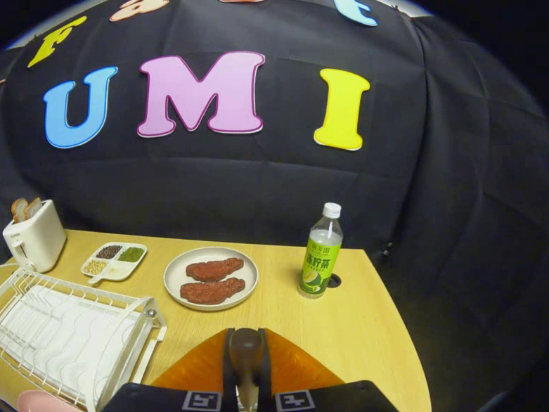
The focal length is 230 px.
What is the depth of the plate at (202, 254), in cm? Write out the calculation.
Physical size ≈ 19.0 cm
Opposite edges: (164, 279), (257, 279)
Size in pixels = 257 - 164 = 93 px
Depth = focal length · physical size / size in pixels = 230 · 19.0 / 93 = 47.0 cm
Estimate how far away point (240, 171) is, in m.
0.59
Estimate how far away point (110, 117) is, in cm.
47.3
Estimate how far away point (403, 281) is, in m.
0.71
